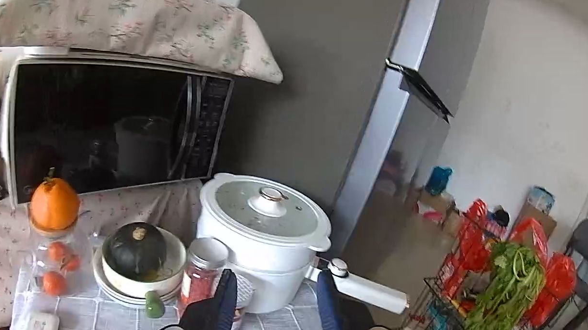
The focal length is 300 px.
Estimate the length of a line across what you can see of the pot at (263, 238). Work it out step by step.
Real size ≈ 25.9 cm
Edges: (227, 173), (300, 285)
Size in the image = √((300 - 227)² + (285 - 173)²) = 134 px
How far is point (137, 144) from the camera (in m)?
0.52
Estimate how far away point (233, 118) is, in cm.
86.7
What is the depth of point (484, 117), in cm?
215.8
